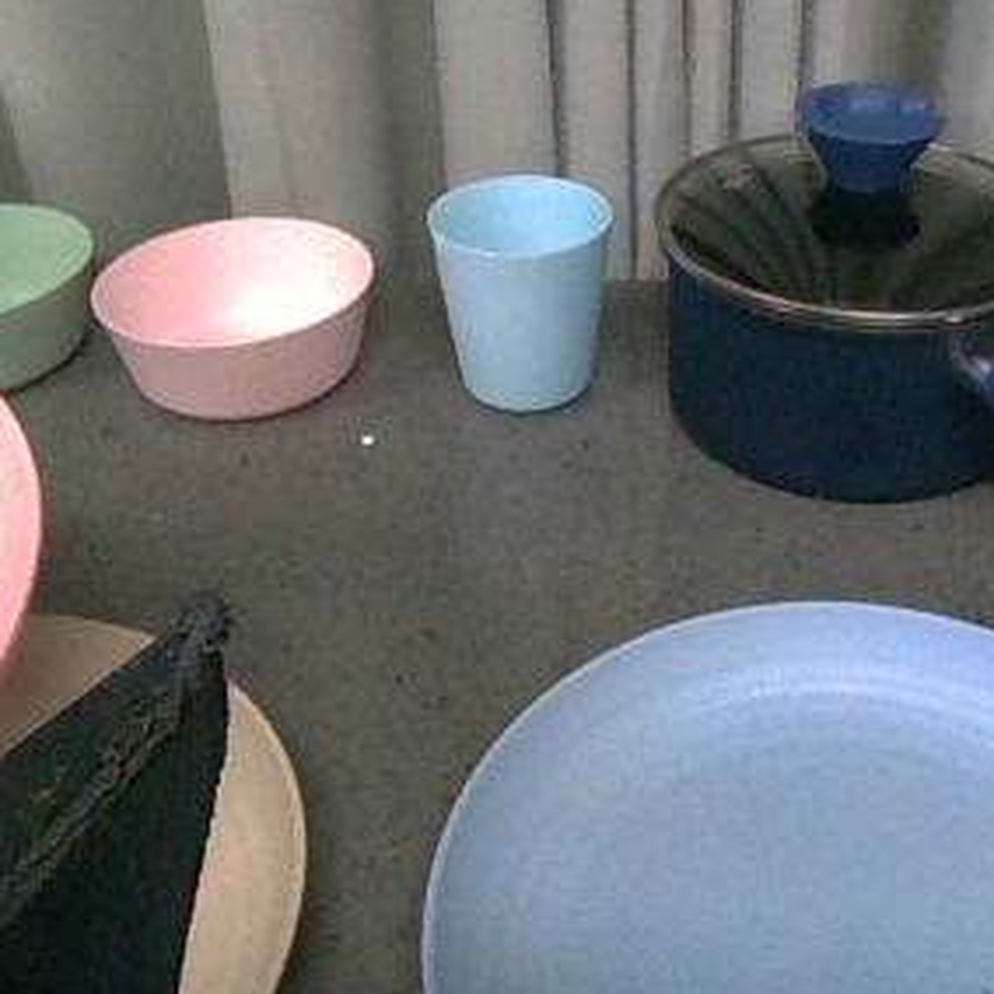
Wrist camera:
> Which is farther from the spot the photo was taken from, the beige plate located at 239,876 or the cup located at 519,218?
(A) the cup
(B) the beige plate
A
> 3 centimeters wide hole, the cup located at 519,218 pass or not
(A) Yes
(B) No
B
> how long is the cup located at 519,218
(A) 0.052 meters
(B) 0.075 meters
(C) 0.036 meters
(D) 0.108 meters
D
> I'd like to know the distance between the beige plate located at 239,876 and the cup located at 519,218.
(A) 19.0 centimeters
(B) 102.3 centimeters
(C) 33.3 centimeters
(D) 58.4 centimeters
C
